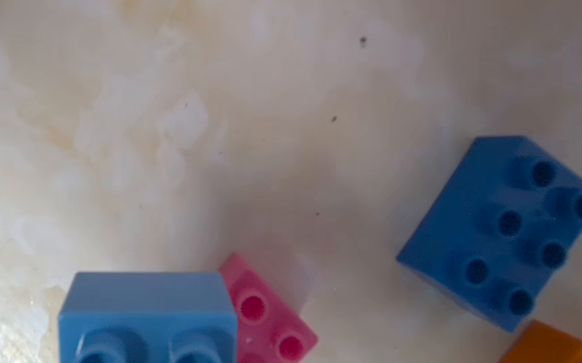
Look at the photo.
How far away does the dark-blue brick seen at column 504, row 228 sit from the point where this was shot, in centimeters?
16.5 cm
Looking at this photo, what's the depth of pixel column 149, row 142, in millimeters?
144 mm
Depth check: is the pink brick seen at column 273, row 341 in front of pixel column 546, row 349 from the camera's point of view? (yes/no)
yes
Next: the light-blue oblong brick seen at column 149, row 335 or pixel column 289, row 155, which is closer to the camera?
the light-blue oblong brick seen at column 149, row 335
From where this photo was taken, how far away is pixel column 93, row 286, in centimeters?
8.4 cm
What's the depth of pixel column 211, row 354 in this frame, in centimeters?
7.8 cm
